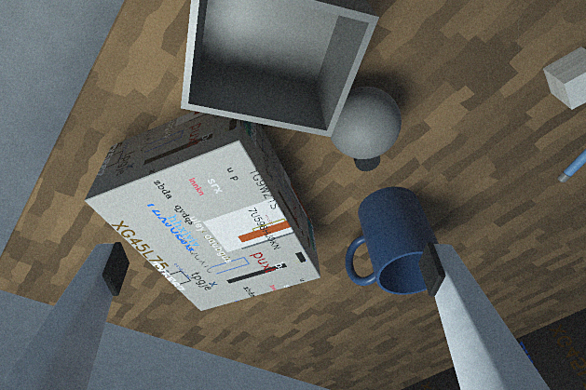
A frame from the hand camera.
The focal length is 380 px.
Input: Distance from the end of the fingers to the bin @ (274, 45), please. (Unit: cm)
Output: About 24.9 centimeters.
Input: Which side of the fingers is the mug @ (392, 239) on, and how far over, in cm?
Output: Right by 12.4 centimeters.
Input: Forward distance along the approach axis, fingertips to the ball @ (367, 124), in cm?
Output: About 19.0 centimeters.
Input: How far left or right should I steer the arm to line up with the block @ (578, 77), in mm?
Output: Right by 265 millimeters.
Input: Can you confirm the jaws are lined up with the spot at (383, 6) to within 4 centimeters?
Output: Nope.
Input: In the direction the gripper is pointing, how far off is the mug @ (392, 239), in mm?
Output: About 173 millimeters.
